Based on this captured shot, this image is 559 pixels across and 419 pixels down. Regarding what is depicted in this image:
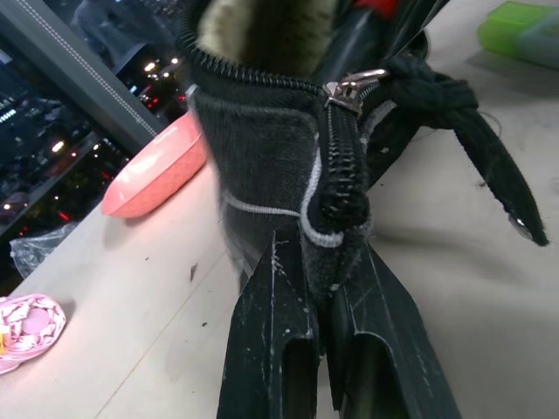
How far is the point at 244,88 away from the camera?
7.4 cm

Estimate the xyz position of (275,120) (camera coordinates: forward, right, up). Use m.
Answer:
(0.076, -0.001, 0.019)

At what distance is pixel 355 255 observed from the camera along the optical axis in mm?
61

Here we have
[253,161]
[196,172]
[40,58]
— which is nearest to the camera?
[253,161]

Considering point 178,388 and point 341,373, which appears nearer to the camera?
point 341,373

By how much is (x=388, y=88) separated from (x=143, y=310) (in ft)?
0.793

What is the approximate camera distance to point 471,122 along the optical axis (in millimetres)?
81

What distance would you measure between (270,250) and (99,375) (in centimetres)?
22.5

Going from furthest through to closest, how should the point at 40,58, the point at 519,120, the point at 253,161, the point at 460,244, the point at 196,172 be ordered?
the point at 40,58 > the point at 196,172 > the point at 519,120 > the point at 460,244 > the point at 253,161

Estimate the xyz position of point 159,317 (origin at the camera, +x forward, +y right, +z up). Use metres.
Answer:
(0.236, -0.083, -0.074)

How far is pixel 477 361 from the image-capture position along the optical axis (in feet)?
0.334

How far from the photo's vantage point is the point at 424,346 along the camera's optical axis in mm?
56

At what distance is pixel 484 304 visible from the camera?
112 mm

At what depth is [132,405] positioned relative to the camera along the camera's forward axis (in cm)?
19.0

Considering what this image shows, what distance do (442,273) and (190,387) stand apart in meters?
0.131

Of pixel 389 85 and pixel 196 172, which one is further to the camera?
pixel 196 172

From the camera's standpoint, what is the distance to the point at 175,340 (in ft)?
0.677

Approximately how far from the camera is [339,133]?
0.065 m

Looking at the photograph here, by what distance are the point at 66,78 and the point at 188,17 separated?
28.31 inches

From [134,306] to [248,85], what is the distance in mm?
244

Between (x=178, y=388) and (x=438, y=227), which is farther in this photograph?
(x=178, y=388)

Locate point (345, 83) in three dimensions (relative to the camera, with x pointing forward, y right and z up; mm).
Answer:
(72, 13, 26)

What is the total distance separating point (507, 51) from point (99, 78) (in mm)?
706
